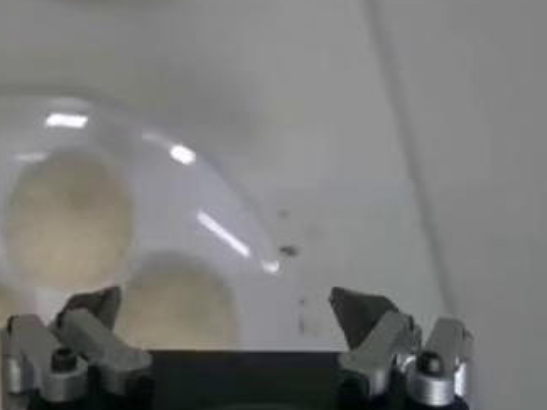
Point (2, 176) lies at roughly 31 cm from the camera.
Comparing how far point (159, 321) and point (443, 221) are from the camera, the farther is point (443, 221).
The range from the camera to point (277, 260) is 39 cm.
